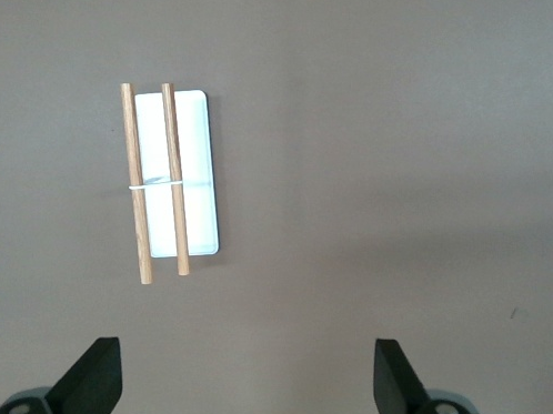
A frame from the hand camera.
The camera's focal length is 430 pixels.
### At what distance from the camera does pixel column 111, row 201 appear in centimetres? No need to be exact. Answer in JSON.
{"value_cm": 64}

### What's the camera's distance to pixel column 362, row 3 in centimetres? No need to be exact. Answer in JSON.
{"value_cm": 61}

### How far is pixel column 343, row 230 from where the picture was taken in centimetres? No need to be exact. Answer in JSON.
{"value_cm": 65}

